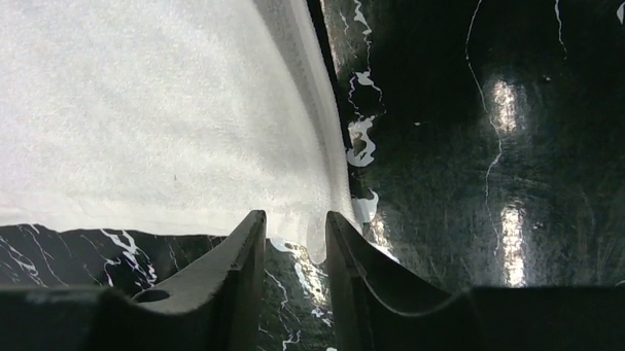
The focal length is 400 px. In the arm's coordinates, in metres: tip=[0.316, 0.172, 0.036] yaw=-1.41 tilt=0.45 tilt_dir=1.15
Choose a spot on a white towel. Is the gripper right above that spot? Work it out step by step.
White towel: pixel (149, 92)
Going straight down, the gripper lands at: (317, 182)
Error right in the picture: about -0.073 m
Error up in the picture: about 0.030 m
Picture right, in the arm's axes = (cos(yaw), sin(yaw)) = (cos(-1.41), sin(-1.41)) = (0.160, -0.987)
Picture up, in the arm's axes = (-sin(yaw), cos(yaw)) = (0.987, 0.160)
Move = error right * picture right + error up * picture up = -0.073 * (0.160, -0.987) + 0.030 * (0.987, 0.160) = (0.018, 0.077) m
New position = tip + move = (0.316, 0.172) + (0.018, 0.077) = (0.334, 0.249) m
Distance to move = sqrt(0.018^2 + 0.077^2) = 0.079 m
Lined up (within 0.02 m)? 0.079 >= 0.02, so no
